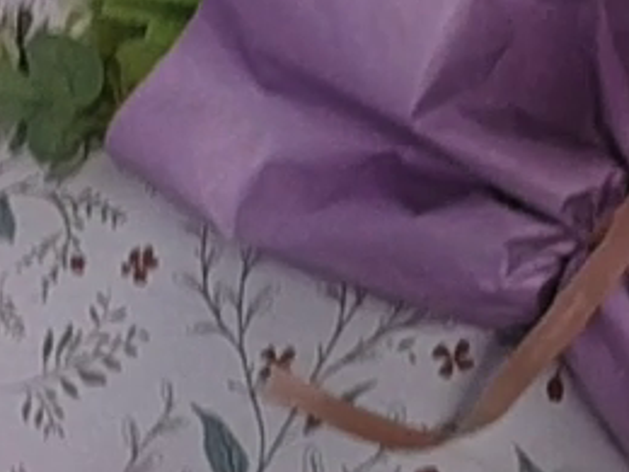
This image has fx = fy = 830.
Need depth of pixel (165,209) from the camera. I need it in inches.
Answer:
13.6 inches
Need depth of pixel (223,158) from the camera. I need it in inches.
Answer:
11.5 inches
Give me the range from the camera to pixel (163,168). I need it in inches.
Answer:
11.8 inches
From this vantage point, how far off is pixel (93,122) (inches)?
Answer:
13.7 inches
I want to know how far pixel (127,400) is from the camera. I need it in inches.
Answer:
11.7 inches
is pixel (13,250) further away than 32 inches from cam
Answer yes or no.
Answer:
no
From this vantage point, how far off is pixel (158,10) (inches)?
Answer:
12.0 inches
